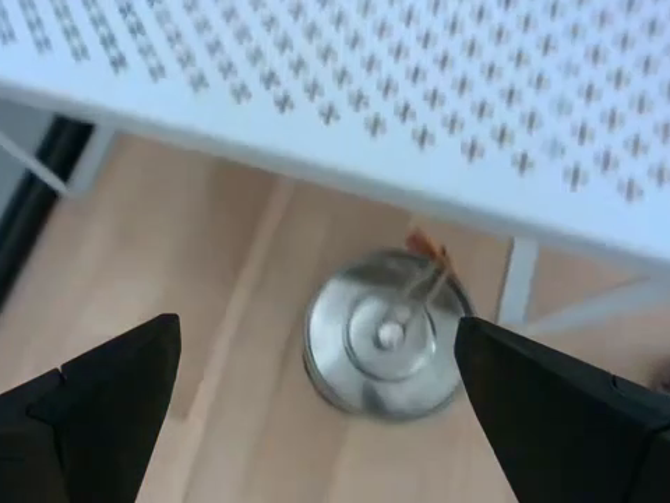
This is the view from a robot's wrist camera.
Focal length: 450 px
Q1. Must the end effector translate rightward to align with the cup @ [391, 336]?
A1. yes

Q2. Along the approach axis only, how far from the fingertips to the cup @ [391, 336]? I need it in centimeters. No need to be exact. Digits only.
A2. 8

